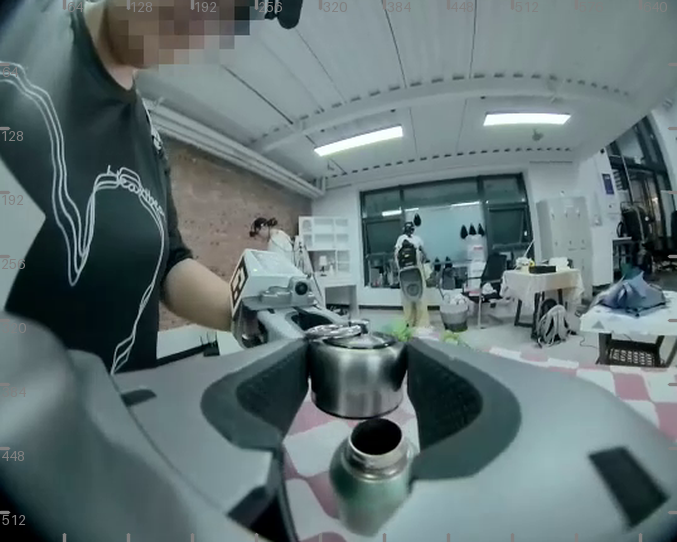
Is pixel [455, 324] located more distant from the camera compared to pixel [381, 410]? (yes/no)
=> Yes.
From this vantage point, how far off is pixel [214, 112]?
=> 1.63 m.
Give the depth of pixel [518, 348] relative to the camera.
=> 1.41 m.
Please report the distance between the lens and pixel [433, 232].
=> 3.40 m.
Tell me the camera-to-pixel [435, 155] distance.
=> 2.78 m.
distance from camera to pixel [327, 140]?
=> 2.47 m.
